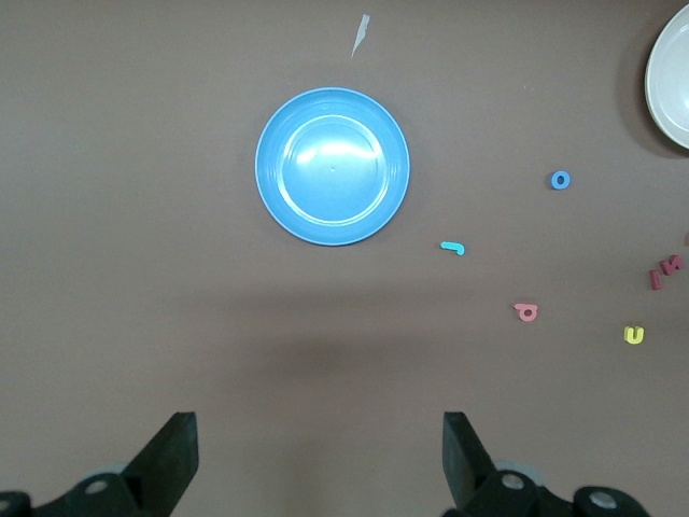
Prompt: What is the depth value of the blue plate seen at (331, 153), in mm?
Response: 549 mm

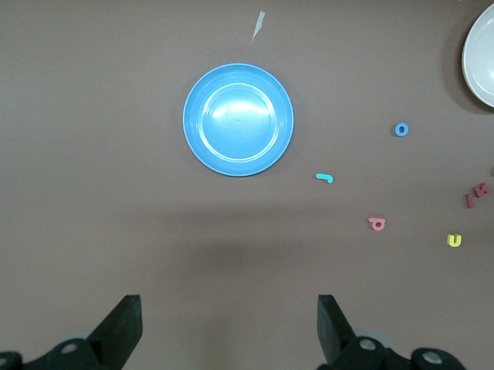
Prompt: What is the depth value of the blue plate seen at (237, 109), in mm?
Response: 549 mm

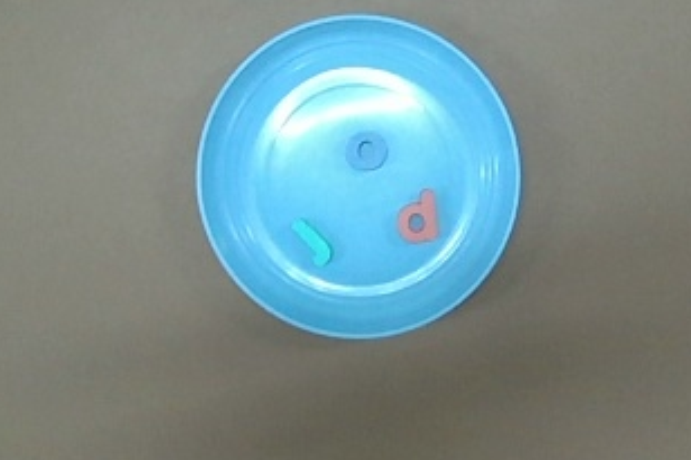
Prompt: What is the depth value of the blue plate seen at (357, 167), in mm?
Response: 547 mm

